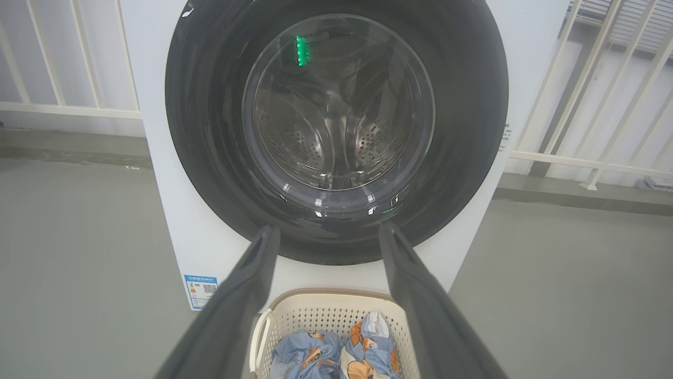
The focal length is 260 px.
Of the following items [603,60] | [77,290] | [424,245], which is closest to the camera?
[424,245]

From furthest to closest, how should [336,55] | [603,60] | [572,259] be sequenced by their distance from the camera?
[603,60], [572,259], [336,55]

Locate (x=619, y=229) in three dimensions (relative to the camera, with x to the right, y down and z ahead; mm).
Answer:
(1413, 140, 1239)

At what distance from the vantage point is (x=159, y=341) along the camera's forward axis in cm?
54.1

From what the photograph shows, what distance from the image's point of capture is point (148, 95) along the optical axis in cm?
36.7

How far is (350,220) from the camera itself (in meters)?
0.475

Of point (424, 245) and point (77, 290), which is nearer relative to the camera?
point (424, 245)

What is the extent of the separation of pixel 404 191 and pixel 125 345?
650mm

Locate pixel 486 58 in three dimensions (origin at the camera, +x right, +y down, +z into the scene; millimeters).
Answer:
(195, -188, 333)

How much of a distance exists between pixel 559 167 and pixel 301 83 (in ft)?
5.737

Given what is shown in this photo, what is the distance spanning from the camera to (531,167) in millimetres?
1559

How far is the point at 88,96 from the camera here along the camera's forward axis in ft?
3.662

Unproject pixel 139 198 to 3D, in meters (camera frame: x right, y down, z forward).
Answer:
(-0.784, -0.013, 1.003)

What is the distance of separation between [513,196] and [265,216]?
4.647 ft

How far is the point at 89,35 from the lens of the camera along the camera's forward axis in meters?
0.999

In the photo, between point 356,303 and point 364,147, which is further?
point 356,303

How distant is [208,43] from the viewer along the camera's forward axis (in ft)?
1.053

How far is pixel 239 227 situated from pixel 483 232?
3.258 ft

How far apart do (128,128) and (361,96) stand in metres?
1.430

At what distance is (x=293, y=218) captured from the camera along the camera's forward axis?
0.465 metres

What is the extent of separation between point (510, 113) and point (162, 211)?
3.556 feet

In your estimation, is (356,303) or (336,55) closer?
(336,55)

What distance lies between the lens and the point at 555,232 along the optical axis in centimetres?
113.7
